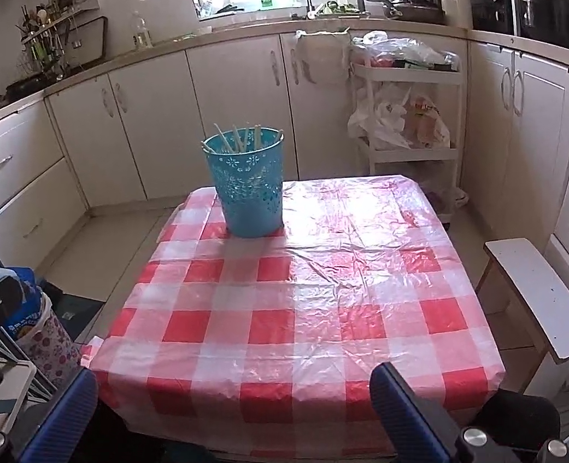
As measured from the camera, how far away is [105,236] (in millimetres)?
1476

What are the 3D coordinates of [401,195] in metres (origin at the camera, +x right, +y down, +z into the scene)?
(0.235, -0.076, 0.646)

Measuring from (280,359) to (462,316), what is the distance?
241 millimetres

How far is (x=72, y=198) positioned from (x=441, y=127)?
1.705 meters

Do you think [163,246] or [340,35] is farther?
[340,35]

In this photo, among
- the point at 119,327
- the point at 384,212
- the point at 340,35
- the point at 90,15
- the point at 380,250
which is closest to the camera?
the point at 119,327

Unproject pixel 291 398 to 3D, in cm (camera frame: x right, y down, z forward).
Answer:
(1.1, 16.9, 31.4)

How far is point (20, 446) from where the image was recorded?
0.171 ft

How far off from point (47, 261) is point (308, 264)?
1.362 metres

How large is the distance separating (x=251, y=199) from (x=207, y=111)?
3.107 feet

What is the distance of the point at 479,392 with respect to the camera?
0.966 ft

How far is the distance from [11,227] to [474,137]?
192.0cm

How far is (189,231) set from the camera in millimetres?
608

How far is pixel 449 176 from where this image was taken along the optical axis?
3.892 ft

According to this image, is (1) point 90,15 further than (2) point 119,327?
Yes

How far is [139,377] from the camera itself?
0.338 metres

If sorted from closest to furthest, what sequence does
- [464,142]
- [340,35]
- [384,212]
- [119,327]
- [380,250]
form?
[119,327] < [380,250] < [384,212] < [340,35] < [464,142]

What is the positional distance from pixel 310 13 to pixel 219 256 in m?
1.389

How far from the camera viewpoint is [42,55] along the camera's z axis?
140.9cm

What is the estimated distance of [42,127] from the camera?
4.069 feet

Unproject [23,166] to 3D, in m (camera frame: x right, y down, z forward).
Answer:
(-1.116, -0.331, 1.131)

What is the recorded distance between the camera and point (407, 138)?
1.145 metres
